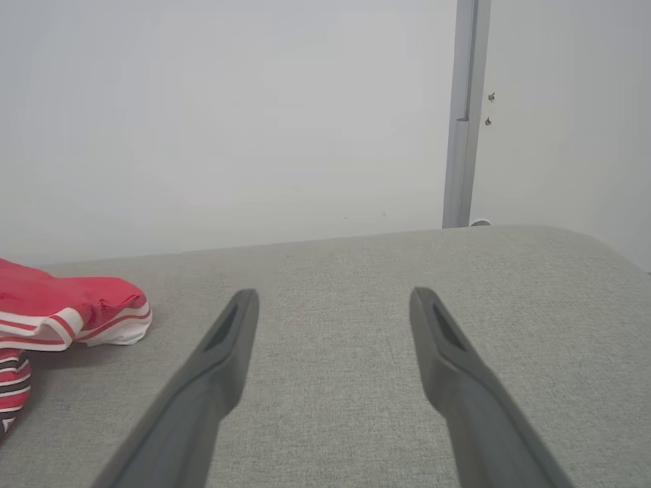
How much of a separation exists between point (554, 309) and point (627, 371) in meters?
0.072

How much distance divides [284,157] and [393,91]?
0.191 metres

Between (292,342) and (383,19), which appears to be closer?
(292,342)

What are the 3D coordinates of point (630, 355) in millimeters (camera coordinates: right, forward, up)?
(226, 272, -82)

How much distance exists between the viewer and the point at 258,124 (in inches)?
21.77

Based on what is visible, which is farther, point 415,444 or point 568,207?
point 568,207

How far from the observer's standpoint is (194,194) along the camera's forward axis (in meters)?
0.596

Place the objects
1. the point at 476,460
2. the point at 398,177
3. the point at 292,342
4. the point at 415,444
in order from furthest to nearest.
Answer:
the point at 398,177
the point at 292,342
the point at 415,444
the point at 476,460

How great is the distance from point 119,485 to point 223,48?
55.3cm

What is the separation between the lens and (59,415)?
10.19 inches

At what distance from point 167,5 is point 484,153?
0.522 meters

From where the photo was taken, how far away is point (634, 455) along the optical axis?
0.209 meters

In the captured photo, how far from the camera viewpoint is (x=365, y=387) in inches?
10.28

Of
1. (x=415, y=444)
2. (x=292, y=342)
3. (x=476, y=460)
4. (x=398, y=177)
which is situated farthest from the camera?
(x=398, y=177)

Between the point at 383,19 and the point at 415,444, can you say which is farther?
the point at 383,19

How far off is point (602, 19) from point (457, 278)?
500 millimetres

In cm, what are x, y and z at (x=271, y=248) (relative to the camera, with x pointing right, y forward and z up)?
(-6.5, 45.2, -0.6)

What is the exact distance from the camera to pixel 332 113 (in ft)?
1.812

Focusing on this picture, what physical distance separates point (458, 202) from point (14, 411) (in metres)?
0.622

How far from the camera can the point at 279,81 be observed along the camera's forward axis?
528 mm

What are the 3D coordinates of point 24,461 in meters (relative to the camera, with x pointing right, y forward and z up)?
(-0.193, 0.234, -0.139)

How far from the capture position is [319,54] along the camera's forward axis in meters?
0.514

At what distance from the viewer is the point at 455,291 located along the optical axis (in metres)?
0.350
